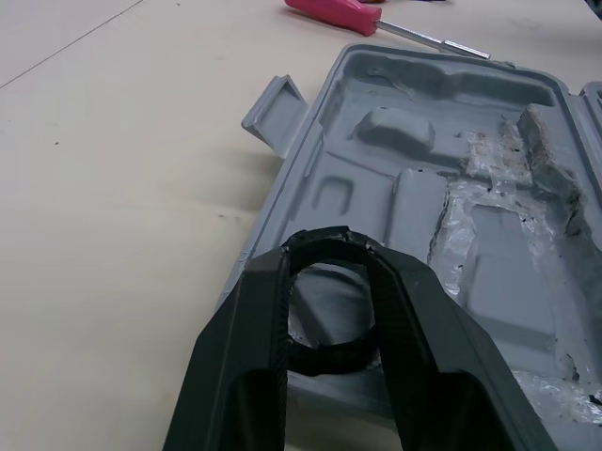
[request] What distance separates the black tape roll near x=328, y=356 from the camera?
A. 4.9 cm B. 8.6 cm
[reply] B. 8.6 cm
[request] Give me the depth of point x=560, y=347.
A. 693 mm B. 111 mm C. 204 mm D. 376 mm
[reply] B. 111 mm
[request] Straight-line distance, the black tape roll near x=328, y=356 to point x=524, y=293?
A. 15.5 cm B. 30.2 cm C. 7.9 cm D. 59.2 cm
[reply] C. 7.9 cm
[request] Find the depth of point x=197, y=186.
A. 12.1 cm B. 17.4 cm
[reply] B. 17.4 cm
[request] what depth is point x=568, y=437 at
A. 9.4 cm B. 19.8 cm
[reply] A. 9.4 cm
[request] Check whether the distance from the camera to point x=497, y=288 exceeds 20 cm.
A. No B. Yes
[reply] A. No
